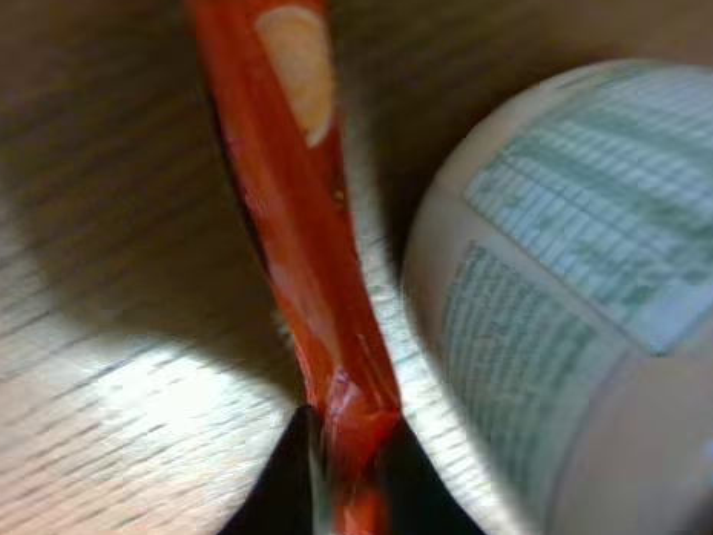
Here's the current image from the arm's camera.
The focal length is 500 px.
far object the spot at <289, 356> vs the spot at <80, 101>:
The spot at <289, 356>.
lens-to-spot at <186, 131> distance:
0.070 m.
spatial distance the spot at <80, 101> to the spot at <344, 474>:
0.066 m.
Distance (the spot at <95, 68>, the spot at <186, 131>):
0.013 m.
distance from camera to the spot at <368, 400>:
0.075 m.
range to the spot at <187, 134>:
0.070 m.
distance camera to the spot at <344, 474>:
0.078 m.
